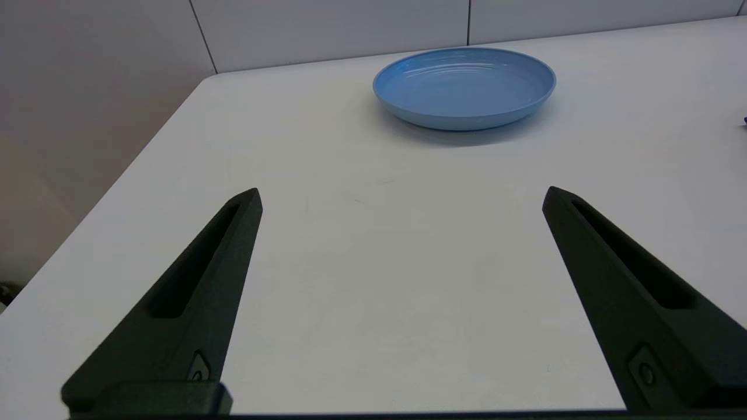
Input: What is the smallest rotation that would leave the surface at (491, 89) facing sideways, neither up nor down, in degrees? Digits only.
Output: 89
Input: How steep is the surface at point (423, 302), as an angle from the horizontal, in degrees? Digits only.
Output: 0
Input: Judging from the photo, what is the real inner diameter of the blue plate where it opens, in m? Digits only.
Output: 0.189
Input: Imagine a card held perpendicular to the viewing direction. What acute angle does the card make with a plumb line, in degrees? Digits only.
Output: 40
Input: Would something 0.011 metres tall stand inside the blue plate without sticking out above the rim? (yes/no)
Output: yes
